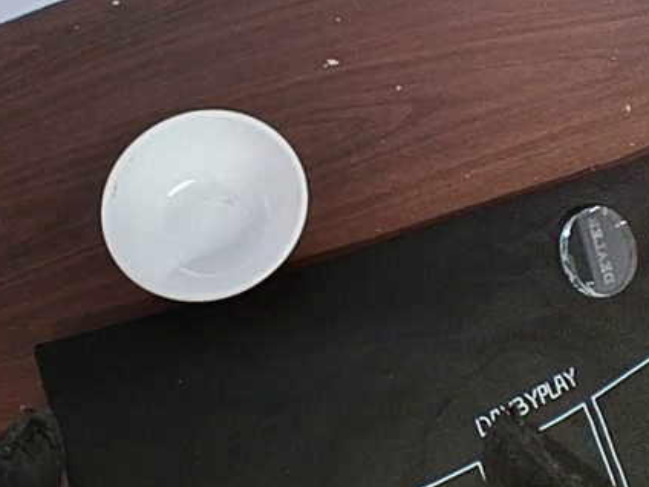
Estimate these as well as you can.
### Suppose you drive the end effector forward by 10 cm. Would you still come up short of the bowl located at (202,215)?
Yes.

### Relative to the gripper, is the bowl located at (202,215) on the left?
Yes.

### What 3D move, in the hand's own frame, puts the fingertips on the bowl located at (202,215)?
Left by 4.5 cm, down by 6.6 cm, forward by 22.1 cm.

